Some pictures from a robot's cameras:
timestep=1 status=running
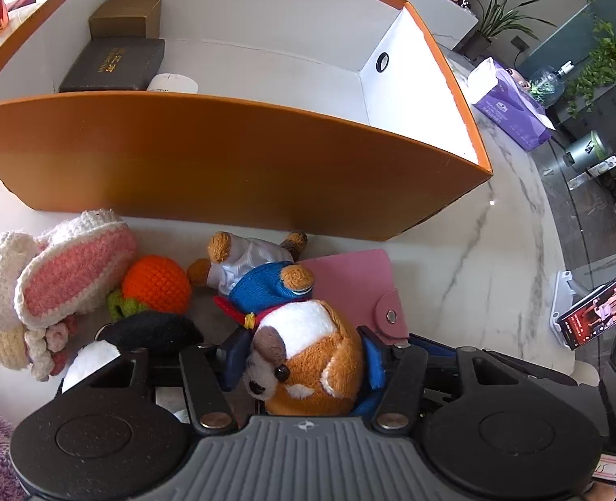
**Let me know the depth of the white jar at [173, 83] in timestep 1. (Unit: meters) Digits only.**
0.187

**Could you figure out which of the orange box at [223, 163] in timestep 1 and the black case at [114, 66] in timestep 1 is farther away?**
black case

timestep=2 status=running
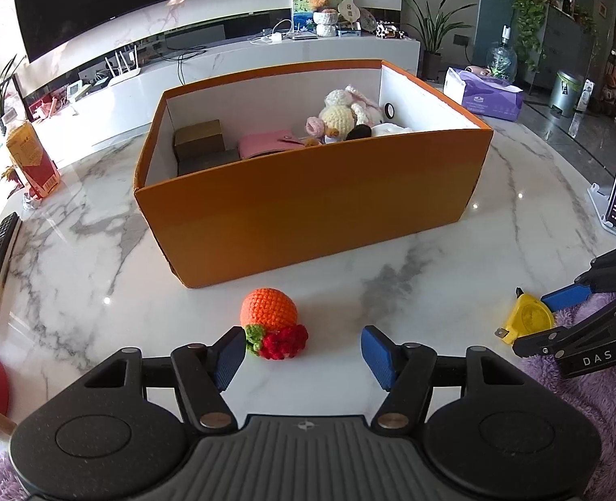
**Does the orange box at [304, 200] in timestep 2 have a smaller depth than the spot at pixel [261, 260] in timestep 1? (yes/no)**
No

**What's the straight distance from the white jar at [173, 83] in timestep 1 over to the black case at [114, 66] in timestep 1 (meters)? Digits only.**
0.057

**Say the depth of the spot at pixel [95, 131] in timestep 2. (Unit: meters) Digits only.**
1.295

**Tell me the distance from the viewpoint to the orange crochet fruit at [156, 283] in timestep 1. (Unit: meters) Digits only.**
0.137

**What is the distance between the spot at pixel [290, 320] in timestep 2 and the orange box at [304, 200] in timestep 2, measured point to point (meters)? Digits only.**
0.085

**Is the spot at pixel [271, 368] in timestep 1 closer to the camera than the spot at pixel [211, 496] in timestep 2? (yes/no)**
No

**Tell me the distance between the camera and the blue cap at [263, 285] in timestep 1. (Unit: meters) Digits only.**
0.137

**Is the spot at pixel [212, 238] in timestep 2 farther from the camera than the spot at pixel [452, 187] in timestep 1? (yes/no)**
Yes

